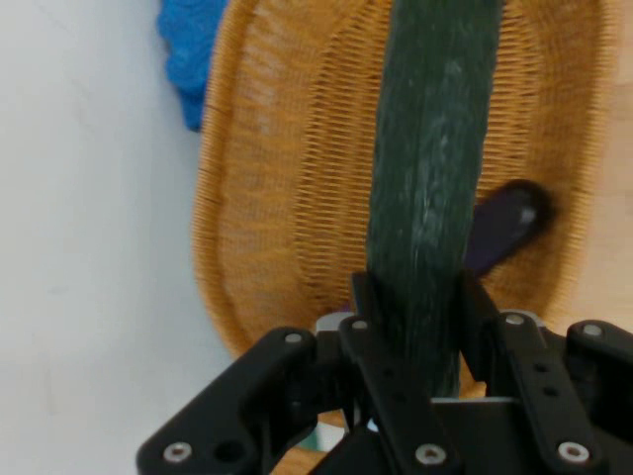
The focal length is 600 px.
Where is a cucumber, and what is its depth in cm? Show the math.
Position in the image: (440, 54)
Edge pixels: (372, 187), (473, 198)
Apparent span = √((473 − 372)² + (198 − 187)²) = 102 px
Actual span ≈ 3.1 cm
Depth = focal length × actual span / apparent span = 600 × 3.1 / 102 = 18.2 cm
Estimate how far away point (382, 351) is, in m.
0.130
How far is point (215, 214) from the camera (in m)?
0.445
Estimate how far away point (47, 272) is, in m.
0.516
